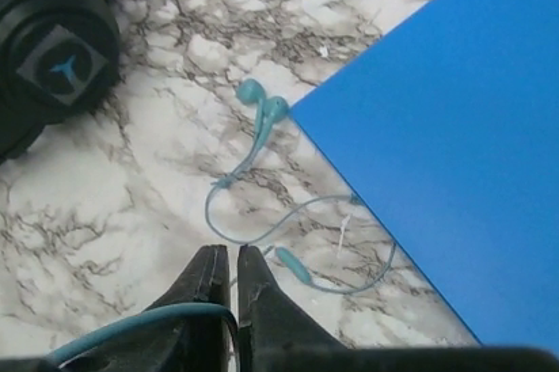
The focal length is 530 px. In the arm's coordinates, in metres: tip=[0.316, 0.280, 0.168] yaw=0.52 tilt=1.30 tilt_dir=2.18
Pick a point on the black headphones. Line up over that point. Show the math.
Black headphones: pixel (25, 15)
Spot straight below the gripper: (331, 332)
Offset right in the image: about -0.151 m
Offset up in the image: about 0.177 m
Image right, in the arm's axes = (cos(yaw), sin(yaw)) = (cos(0.52), sin(0.52)) = (0.868, 0.497)
Image up, in the arm's axes = (-sin(yaw), cos(yaw)) = (-0.497, 0.868)
Move = offset right * image right + offset up * image up = -0.151 * (0.868, 0.497) + 0.177 * (-0.497, 0.868) = (-0.219, 0.079) m
Goal = tip + move = (0.316, 0.280) + (-0.219, 0.079) = (0.097, 0.359) m
Length of the move = sqrt((-0.219)^2 + 0.079^2) = 0.233 m
Lined up before moving (within 0.02 m)? 0.233 >= 0.02, so no
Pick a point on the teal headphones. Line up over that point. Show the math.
Teal headphones: pixel (272, 110)
Spot straight below the gripper: (331, 332)
Offset right in the image: about -0.027 m
Offset up in the image: about 0.134 m
Image right, in the arm's axes = (cos(yaw), sin(yaw)) = (cos(0.52), sin(0.52)) = (0.868, 0.497)
Image up, in the arm's axes = (-sin(yaw), cos(yaw)) = (-0.497, 0.868)
Move = offset right * image right + offset up * image up = -0.027 * (0.868, 0.497) + 0.134 * (-0.497, 0.868) = (-0.090, 0.103) m
Goal = tip + move = (0.316, 0.280) + (-0.090, 0.103) = (0.226, 0.383) m
Length of the move = sqrt((-0.090)^2 + 0.103^2) = 0.137 m
Lined up before moving (within 0.02 m)? 0.137 >= 0.02, so no
